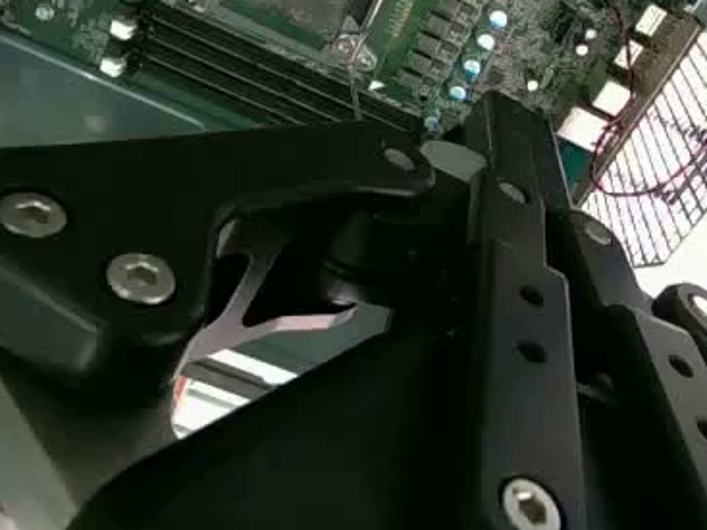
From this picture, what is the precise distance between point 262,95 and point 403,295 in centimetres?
28.2

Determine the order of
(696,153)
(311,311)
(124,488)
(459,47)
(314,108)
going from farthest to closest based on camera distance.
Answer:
(314,108), (459,47), (696,153), (311,311), (124,488)

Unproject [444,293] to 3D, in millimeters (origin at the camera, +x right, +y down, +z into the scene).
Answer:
(13, 4, 106)

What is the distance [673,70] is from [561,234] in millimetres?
216

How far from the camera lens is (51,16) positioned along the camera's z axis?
14.53 inches

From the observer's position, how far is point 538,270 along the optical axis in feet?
0.328

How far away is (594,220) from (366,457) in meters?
0.073

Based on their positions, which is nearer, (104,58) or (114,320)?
(114,320)

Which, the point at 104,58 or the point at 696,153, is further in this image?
the point at 104,58

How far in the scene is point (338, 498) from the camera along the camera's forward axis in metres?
0.070

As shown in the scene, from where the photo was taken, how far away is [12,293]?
2.92 inches

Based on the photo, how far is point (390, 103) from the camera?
371 millimetres

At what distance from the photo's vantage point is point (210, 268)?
0.276 ft

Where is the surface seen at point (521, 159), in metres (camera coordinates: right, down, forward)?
(0.031, -0.020, 0.138)

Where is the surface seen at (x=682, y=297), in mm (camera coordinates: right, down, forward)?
(53, 5, 118)

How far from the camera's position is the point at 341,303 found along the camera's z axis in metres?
0.114

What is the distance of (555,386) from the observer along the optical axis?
0.081m

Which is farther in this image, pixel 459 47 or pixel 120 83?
pixel 120 83

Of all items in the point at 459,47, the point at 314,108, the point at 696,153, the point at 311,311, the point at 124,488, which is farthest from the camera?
the point at 314,108

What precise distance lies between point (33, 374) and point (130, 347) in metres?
0.012

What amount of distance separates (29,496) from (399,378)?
3.7 centimetres

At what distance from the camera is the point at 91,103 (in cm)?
36.5

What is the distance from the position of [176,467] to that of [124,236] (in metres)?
0.027
